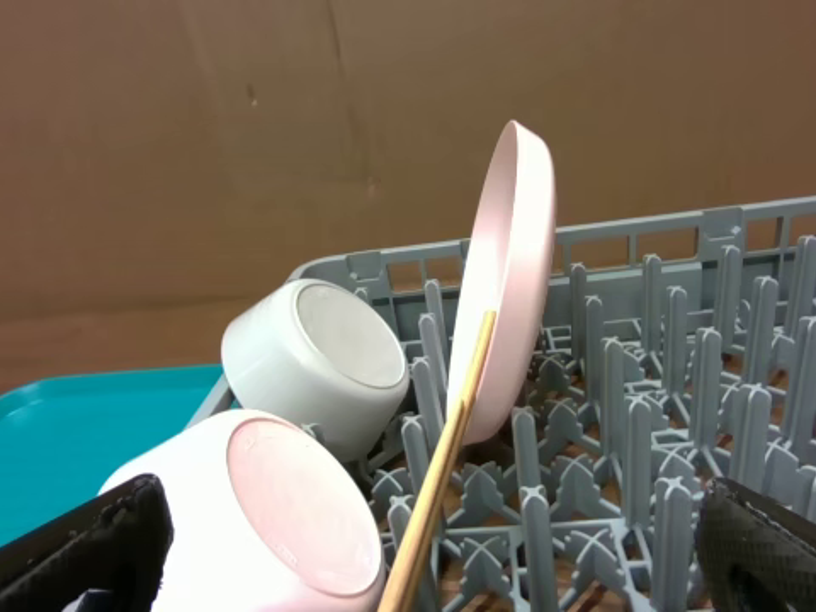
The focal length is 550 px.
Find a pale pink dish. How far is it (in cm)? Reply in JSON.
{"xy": [509, 264], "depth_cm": 22.9}
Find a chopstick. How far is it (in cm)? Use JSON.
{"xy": [410, 561], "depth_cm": 20.0}
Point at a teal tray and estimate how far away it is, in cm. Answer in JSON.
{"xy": [21, 461], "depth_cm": 43.8}
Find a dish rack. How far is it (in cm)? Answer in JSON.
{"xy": [762, 362], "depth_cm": 34.6}
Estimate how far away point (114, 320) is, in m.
0.695
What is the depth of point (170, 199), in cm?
64.1
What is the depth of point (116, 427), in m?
0.462
